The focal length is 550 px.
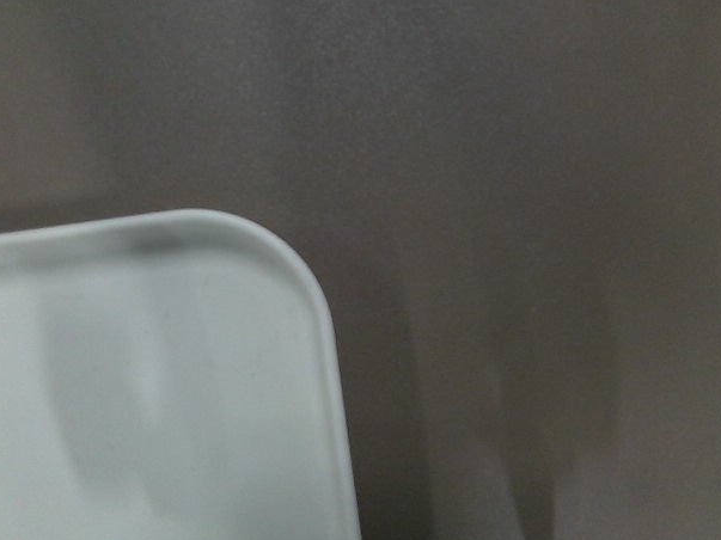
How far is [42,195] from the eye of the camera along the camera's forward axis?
0.15 metres

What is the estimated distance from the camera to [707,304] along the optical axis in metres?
0.15

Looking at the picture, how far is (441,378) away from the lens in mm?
156

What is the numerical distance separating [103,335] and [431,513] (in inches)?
4.15

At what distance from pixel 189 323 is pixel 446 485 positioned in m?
0.09

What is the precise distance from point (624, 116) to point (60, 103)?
0.15m

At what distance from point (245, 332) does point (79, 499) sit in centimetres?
6.9

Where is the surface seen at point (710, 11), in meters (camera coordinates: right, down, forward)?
(0.094, -0.069, 0.147)

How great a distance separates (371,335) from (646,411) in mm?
80

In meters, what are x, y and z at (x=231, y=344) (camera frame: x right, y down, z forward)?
(-0.036, 0.021, 0.153)

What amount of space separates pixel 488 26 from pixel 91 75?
0.355 ft

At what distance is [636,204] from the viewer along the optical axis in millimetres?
152

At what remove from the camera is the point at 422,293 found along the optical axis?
15.4 cm

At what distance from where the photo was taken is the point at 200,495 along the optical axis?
0.16 m

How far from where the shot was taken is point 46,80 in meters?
0.15

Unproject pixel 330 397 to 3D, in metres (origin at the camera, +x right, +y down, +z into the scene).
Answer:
(-0.008, 0.035, 0.153)

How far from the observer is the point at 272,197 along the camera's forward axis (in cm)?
15.2

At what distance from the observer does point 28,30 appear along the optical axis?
0.486ft
